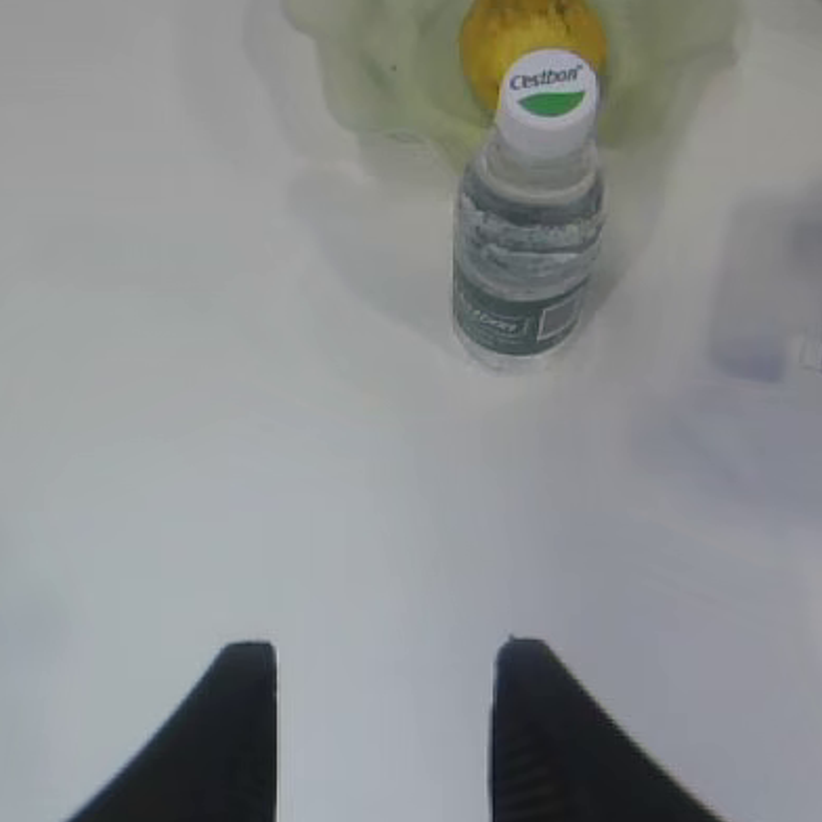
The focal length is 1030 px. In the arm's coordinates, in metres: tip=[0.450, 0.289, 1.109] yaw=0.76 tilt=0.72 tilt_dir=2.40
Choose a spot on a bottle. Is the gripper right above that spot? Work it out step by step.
Bottle: pixel (533, 189)
Spot straight below the gripper: (416, 793)
Error right in the picture ≈ 0.045 m
Error up in the picture ≈ 0.196 m
Picture right, in the arm's axes = (cos(yaw), sin(yaw)) = (cos(0.76), sin(0.76)) = (0.725, 0.689)
Picture up, in the arm's axes = (-sin(yaw), cos(yaw)) = (-0.689, 0.725)
Move = error right * picture right + error up * picture up = 0.045 * (0.725, 0.689) + 0.196 * (-0.689, 0.725) = (-0.102, 0.173) m
New position = tip + move = (0.450, 0.289) + (-0.102, 0.173) = (0.348, 0.462) m
Length of the move = sqrt((-0.102)^2 + 0.173^2) = 0.201 m
Lined up (within 0.02 m)? 0.201 >= 0.02, so no
